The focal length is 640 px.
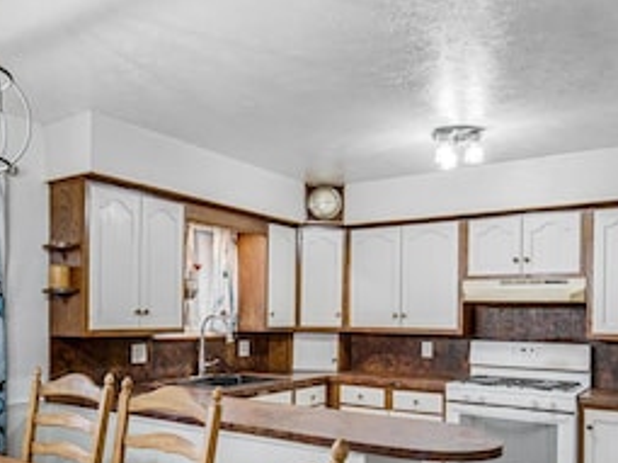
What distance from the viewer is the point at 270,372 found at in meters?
5.07

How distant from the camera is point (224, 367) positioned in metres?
4.64

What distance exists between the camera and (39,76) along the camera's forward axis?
2.91 metres

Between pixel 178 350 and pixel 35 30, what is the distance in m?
2.42

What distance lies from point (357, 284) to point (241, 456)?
2832 mm

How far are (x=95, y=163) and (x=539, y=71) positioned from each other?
2154mm

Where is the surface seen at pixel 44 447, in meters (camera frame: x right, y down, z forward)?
(-1.03, 0.84, 2.26)

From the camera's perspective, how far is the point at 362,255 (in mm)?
5296

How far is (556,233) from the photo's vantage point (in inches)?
182

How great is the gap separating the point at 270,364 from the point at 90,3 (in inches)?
137

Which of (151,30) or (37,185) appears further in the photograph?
(37,185)

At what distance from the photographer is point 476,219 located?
193 inches

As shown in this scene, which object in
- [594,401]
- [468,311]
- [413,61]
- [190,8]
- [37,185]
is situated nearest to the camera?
[190,8]

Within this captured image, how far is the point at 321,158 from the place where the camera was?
15.1 ft

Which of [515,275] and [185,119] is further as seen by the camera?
[515,275]

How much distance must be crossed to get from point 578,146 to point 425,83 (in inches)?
65.1

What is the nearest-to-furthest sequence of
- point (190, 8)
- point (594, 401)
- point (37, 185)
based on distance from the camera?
point (190, 8) < point (37, 185) < point (594, 401)

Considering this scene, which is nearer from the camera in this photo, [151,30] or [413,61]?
[151,30]

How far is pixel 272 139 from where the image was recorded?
407 cm

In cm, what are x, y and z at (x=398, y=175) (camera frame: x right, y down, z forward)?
(62, -39, 515)

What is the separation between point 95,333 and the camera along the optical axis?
3328mm

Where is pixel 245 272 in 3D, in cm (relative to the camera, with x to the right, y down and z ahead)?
(-53, 34, 500)

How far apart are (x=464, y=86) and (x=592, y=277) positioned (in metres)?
1.88
